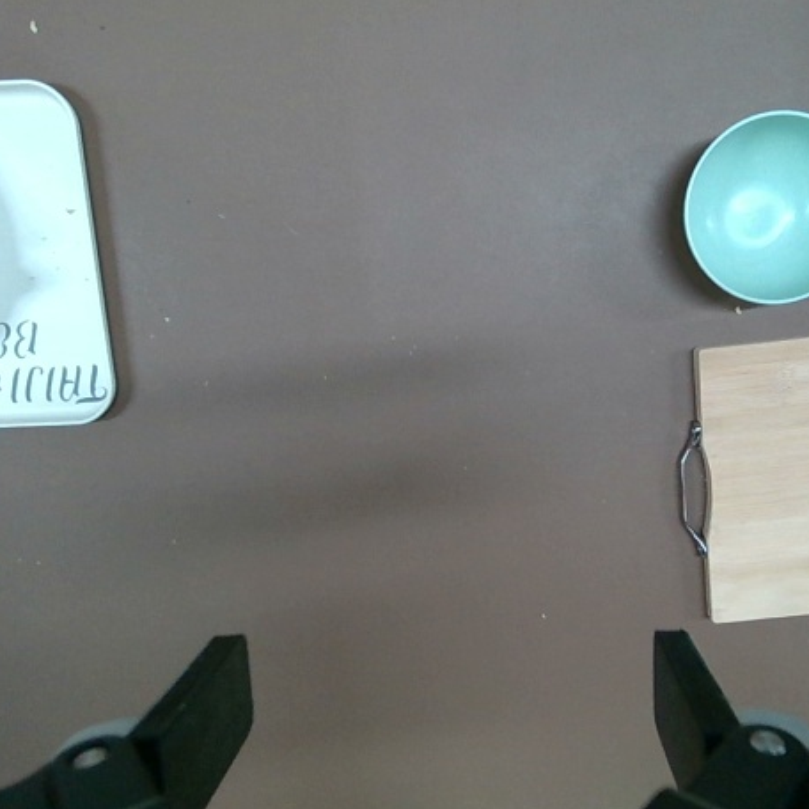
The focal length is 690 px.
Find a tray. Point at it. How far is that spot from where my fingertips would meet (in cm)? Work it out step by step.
Where the fingertips would meet: pixel (453, 643), depth ~ 16.4 cm
Tray: pixel (23, 359), depth ~ 55.5 cm
Ahead = object depth - fingertip depth = 55.5 - 16.4 = 39.1 cm
Right of the fingertips ~ -37.7 cm
Down from the fingertips ~ -8.7 cm
Distance = sqrt(ahead**2 + right**2 + down**2) = sqrt(39.1**2 + (-37.7)**2 + (-8.7)**2) = 55.0 cm
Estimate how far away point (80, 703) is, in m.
0.611
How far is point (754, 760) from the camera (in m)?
0.100
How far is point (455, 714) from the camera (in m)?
0.609
